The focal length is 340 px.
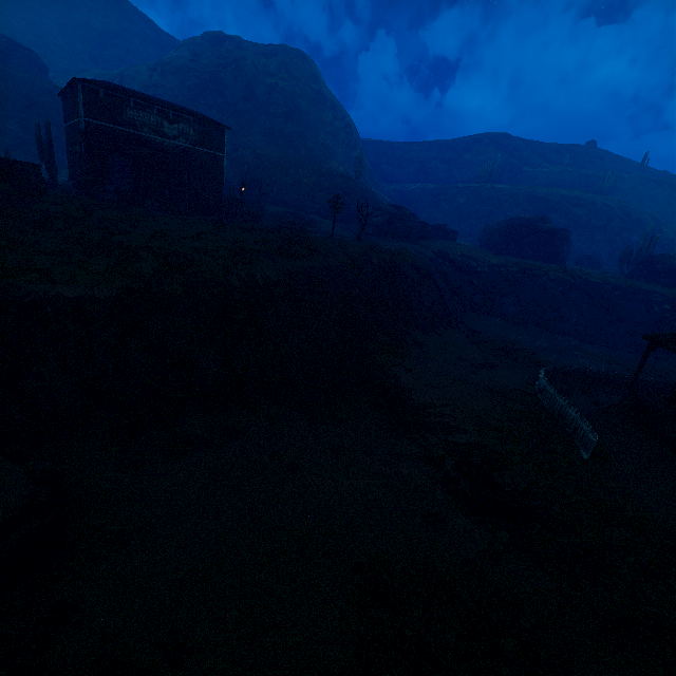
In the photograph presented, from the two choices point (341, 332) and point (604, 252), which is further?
point (604, 252)

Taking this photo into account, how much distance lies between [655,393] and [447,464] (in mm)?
15946

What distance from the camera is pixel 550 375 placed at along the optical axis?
62.8 feet

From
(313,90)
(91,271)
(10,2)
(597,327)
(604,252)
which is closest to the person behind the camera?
(91,271)

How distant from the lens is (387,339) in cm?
2044

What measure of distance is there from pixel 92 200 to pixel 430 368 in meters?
22.6

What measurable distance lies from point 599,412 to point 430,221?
2363 inches

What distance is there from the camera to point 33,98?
41625mm

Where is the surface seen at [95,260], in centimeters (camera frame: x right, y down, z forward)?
(-1062, -340, 1481)

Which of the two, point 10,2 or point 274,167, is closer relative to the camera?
point 274,167

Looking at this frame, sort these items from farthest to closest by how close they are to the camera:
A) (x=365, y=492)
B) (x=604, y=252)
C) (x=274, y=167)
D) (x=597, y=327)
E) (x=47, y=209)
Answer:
(x=604, y=252) → (x=274, y=167) → (x=597, y=327) → (x=47, y=209) → (x=365, y=492)

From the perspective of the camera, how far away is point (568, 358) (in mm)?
24125

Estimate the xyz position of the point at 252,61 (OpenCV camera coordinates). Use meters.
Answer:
(-14.88, -48.34, 59.16)

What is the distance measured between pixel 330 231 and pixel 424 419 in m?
26.4

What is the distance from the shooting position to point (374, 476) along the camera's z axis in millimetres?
12352

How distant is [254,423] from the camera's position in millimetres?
14312

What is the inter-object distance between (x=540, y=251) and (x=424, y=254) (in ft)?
57.1

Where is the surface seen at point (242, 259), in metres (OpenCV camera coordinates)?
(-5.14, -4.23, 18.17)

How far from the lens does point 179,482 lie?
10938 mm

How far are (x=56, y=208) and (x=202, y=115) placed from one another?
15251 millimetres

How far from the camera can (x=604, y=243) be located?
2112 inches

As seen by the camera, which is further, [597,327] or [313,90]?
[313,90]

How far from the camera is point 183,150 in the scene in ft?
88.0
